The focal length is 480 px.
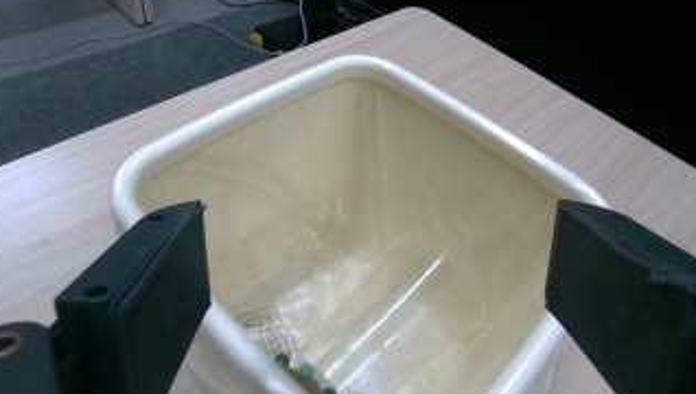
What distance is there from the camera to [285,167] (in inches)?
10.16

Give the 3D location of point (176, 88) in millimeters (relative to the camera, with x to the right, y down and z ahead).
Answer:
(-534, -336, 1467)

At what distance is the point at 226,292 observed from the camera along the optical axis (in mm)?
289

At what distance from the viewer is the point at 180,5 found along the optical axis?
1769mm

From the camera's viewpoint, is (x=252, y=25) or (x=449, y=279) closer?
(x=449, y=279)

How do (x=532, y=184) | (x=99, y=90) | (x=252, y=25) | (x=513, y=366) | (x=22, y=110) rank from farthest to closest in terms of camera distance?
1. (x=252, y=25)
2. (x=99, y=90)
3. (x=22, y=110)
4. (x=532, y=184)
5. (x=513, y=366)

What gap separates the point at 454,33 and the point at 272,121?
40.9 cm

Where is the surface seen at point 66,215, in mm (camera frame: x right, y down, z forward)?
(-198, 13, 331)

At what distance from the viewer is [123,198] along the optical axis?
0.166 meters

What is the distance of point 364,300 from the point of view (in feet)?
1.018

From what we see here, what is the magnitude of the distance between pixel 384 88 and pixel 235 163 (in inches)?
3.42

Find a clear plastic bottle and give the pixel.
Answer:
(362, 329)

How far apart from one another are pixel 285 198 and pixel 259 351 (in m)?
0.145

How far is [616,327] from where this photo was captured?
0.079 metres

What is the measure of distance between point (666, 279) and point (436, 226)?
208mm

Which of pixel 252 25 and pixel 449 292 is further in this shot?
pixel 252 25

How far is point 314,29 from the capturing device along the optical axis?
168.5 centimetres

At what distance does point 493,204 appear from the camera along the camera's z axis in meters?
0.240
